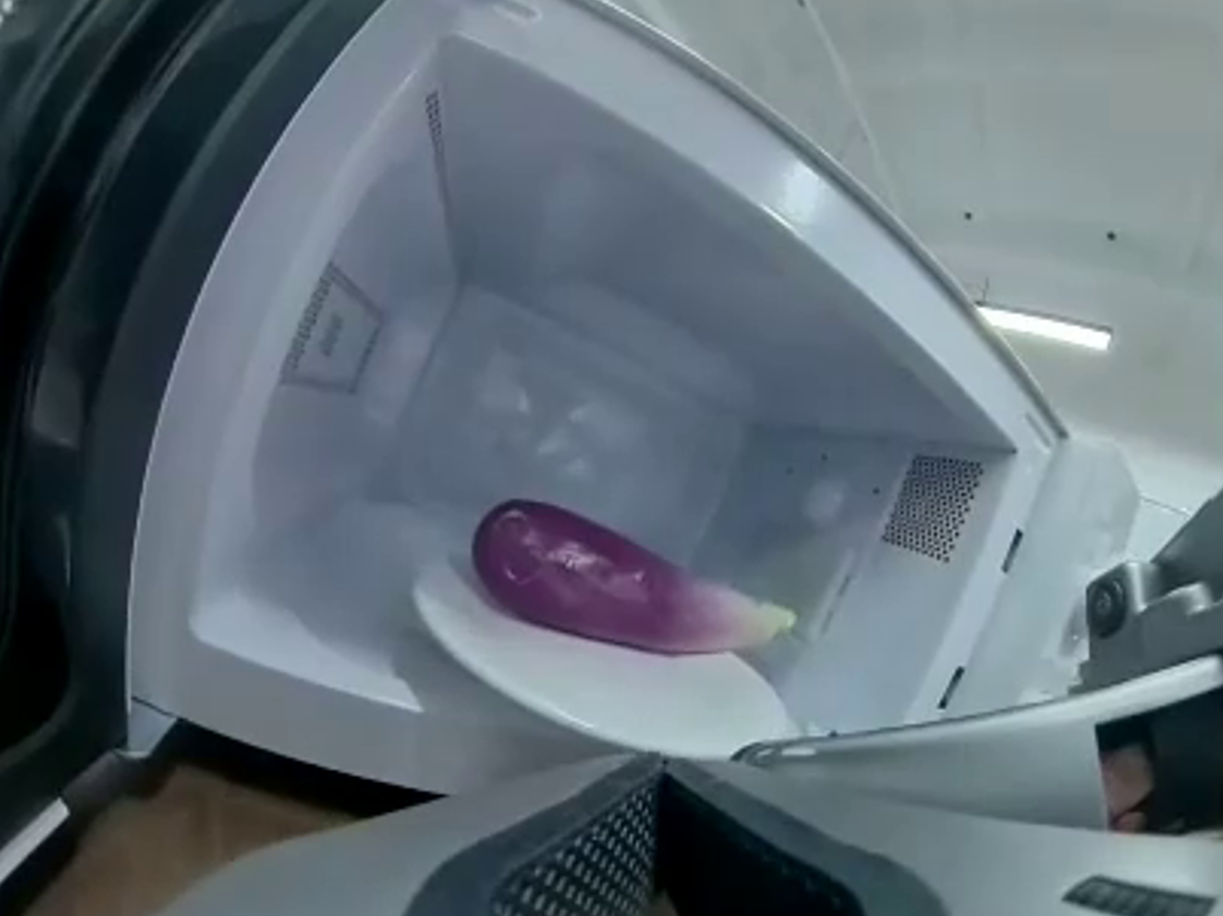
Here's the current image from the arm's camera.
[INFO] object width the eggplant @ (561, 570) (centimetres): 3.9
